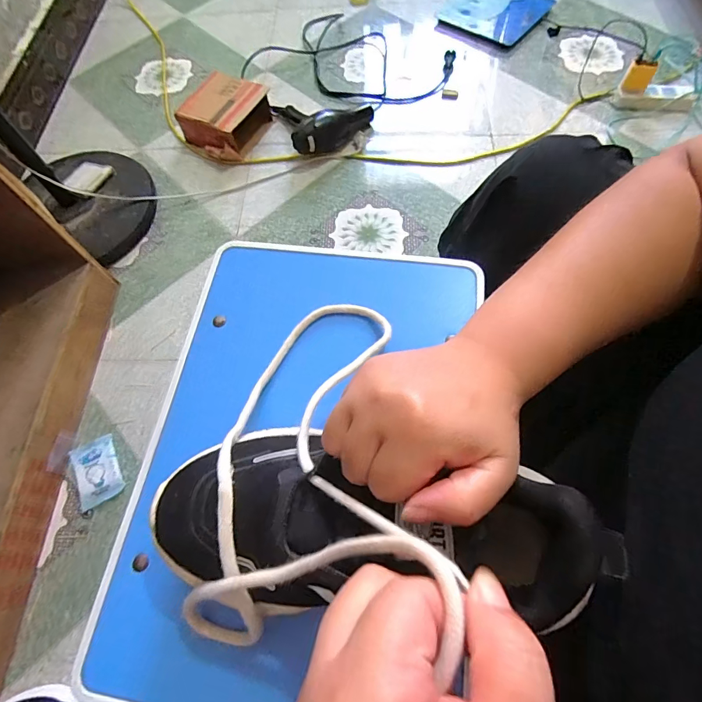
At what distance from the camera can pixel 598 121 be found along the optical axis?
1.03 m

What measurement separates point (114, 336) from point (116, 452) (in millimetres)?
255

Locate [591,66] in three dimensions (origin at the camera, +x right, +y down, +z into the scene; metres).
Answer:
(0.648, -0.767, 1.110)

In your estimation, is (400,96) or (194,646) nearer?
(194,646)

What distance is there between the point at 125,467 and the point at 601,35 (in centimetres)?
159.6

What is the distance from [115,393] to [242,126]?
716 mm

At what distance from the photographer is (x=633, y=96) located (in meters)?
1.02

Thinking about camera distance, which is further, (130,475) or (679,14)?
(679,14)

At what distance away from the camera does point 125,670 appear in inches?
9.74

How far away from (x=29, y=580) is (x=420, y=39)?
62.48 inches

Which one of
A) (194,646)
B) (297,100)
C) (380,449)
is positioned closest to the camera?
(380,449)

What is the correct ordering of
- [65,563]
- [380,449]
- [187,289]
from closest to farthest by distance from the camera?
1. [380,449]
2. [65,563]
3. [187,289]

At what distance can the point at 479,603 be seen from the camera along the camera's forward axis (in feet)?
0.42

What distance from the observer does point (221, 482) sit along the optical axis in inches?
8.83

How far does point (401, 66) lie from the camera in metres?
1.16

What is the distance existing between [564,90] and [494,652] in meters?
1.37

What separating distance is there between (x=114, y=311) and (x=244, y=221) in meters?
0.35

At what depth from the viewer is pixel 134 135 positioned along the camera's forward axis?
1140mm

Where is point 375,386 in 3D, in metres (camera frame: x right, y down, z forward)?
(0.012, 0.017, 0.198)

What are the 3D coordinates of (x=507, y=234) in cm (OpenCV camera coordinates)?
(13.9, -10.3, 36.6)

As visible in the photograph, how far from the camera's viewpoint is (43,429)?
70.8 centimetres

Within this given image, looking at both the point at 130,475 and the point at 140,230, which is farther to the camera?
the point at 140,230

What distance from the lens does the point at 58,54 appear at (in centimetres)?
123.0
